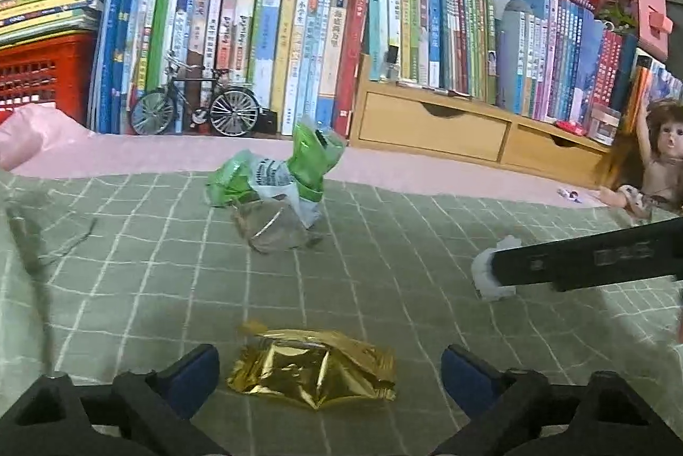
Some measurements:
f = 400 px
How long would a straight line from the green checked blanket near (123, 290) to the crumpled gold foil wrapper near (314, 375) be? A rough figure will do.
12 cm
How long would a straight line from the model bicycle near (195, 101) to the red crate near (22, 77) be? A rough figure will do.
25 cm
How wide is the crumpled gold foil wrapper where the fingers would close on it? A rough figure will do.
3 cm
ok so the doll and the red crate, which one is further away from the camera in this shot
the doll
